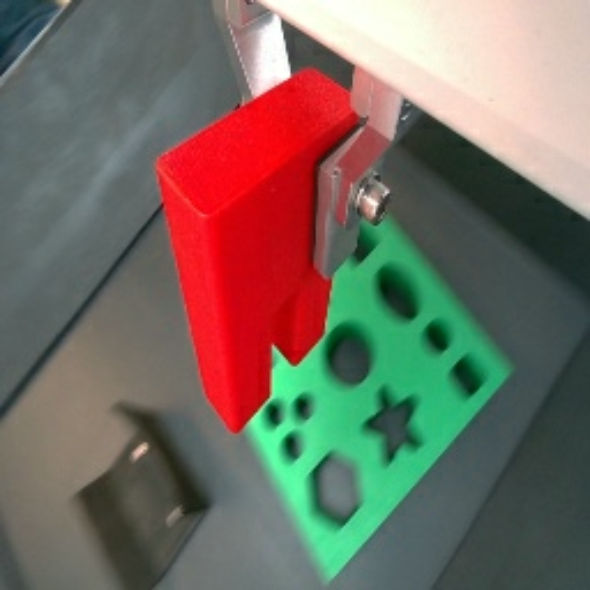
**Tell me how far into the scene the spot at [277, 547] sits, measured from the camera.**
approximately 39.2 centimetres

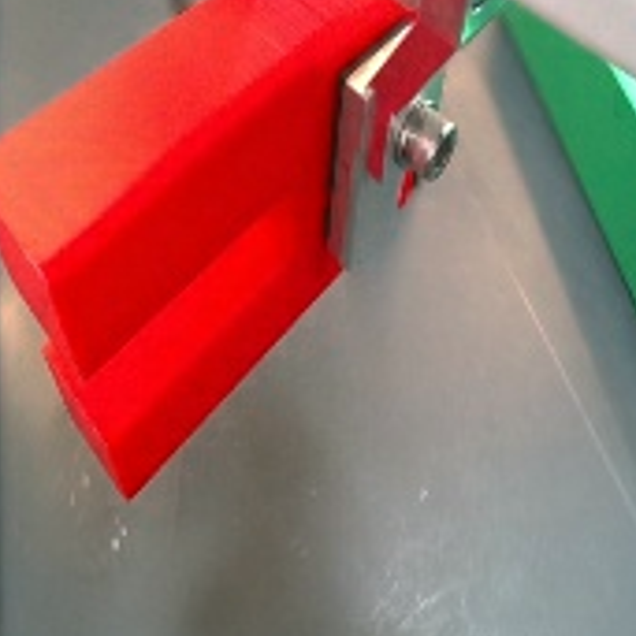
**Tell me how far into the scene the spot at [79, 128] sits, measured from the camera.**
approximately 9.8 centimetres

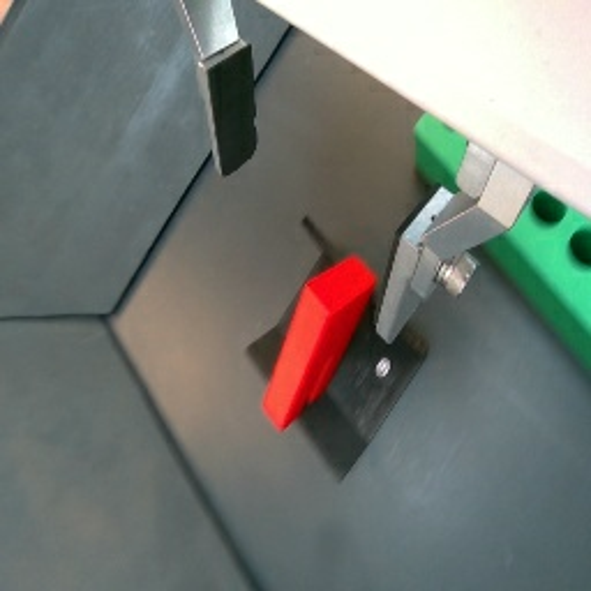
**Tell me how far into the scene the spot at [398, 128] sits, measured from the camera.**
approximately 35.0 centimetres

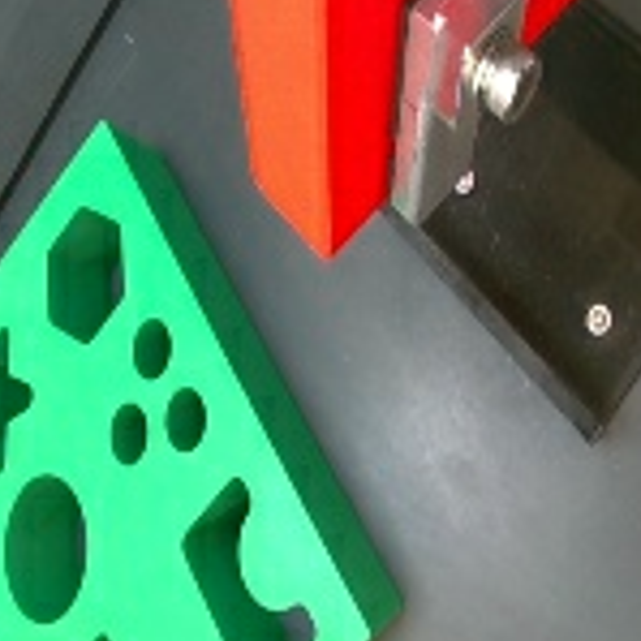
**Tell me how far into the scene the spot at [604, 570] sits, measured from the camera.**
approximately 28.4 centimetres

